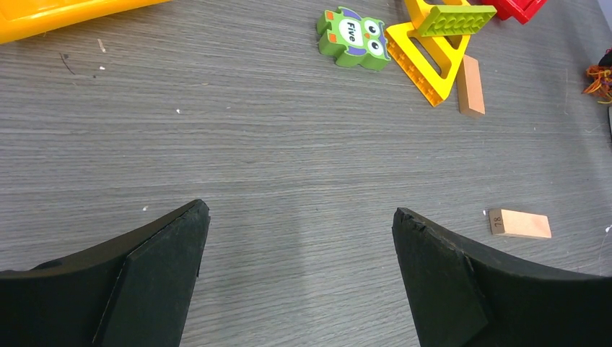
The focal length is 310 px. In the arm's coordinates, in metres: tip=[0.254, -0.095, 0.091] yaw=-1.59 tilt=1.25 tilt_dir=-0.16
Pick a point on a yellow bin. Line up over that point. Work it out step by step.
Yellow bin: at (30, 17)
Going straight down, the gripper lands at: (255, 237)
Error right in the picture ≈ -0.144 m
Error up in the picture ≈ 0.106 m
Picture right, in the arm's axes = (cos(yaw), sin(yaw)) = (cos(-1.59), sin(-1.59)) = (-0.019, -1.000)
Picture up, in the arm's axes = (-sin(yaw), cos(yaw)) = (1.000, -0.019)
Move = error right × picture right + error up × picture up = -0.144 × (-0.019, -1.000) + 0.106 × (1.000, -0.019) = (0.109, 0.142) m
Target = tip + move = (0.254, -0.095) + (0.109, 0.142) = (0.363, 0.047) m
Length of the move = √(0.109² + 0.142²) = 0.179 m
Lined up already (within 0.02 m)? 0.179 ≥ 0.02, so no
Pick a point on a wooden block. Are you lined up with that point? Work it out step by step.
Wooden block: at (513, 223)
Going straight down, the gripper lands at: (255, 237)
Error right in the picture ≈ 0.262 m
Error up in the picture ≈ 0.027 m
Picture right, in the arm's axes = (cos(yaw), sin(yaw)) = (cos(-1.59), sin(-1.59)) = (-0.019, -1.000)
Picture up, in the arm's axes = (-sin(yaw), cos(yaw)) = (1.000, -0.019)
Move = error right × picture right + error up × picture up = 0.262 × (-0.019, -1.000) + 0.027 × (1.000, -0.019) = (0.022, -0.263) m
Target = tip + move = (0.254, -0.095) + (0.022, -0.263) = (0.276, -0.358) m
Length of the move = √(0.022² + (-0.263)²) = 0.264 m
Lined up (within 0.02 m)? 0.264 ≥ 0.02, so no
